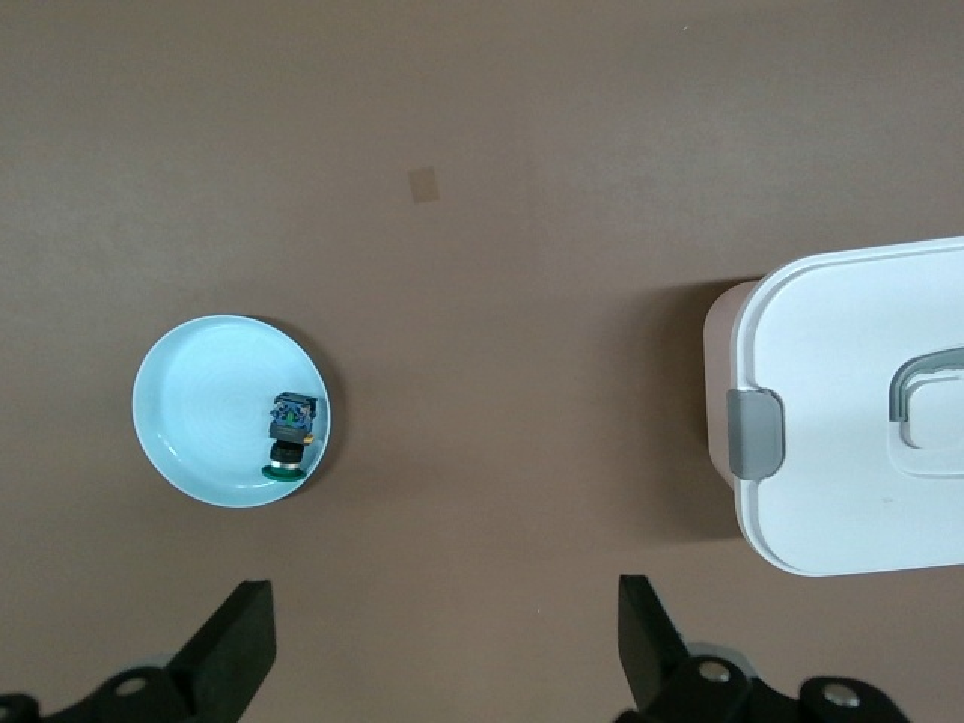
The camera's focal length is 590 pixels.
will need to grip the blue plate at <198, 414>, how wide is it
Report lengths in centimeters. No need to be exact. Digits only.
19

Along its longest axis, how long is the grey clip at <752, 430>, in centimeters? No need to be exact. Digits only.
7

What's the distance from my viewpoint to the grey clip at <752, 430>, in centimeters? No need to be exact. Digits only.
40

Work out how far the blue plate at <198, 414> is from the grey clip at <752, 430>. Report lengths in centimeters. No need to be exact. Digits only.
49

